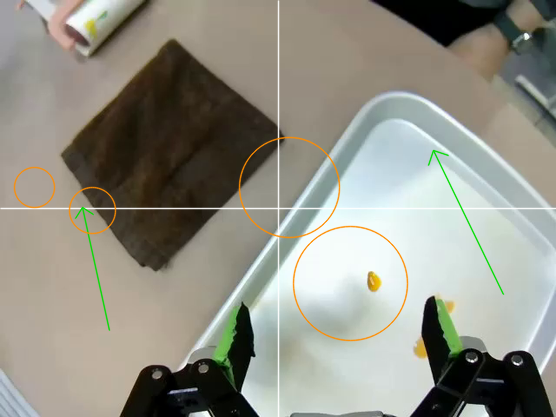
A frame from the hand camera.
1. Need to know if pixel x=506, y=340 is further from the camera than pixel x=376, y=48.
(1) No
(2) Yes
1
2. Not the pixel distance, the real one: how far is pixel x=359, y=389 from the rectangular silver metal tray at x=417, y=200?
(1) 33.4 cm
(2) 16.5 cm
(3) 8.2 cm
2
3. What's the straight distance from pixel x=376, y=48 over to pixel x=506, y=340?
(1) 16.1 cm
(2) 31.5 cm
2
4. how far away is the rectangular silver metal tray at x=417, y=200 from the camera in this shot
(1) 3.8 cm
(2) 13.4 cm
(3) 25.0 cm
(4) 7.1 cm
3
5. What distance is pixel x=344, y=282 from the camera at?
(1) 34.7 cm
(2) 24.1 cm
2
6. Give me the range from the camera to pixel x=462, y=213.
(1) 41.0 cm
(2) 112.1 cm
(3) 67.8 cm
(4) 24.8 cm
4
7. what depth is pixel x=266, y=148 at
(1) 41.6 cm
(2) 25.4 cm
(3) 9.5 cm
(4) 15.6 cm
2
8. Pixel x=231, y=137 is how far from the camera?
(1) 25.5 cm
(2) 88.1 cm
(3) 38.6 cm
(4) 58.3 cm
1
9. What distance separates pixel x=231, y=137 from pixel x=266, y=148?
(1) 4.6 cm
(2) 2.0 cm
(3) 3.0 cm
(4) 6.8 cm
3
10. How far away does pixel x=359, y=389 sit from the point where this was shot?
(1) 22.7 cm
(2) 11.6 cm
1
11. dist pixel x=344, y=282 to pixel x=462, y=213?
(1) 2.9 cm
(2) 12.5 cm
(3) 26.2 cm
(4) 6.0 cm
2
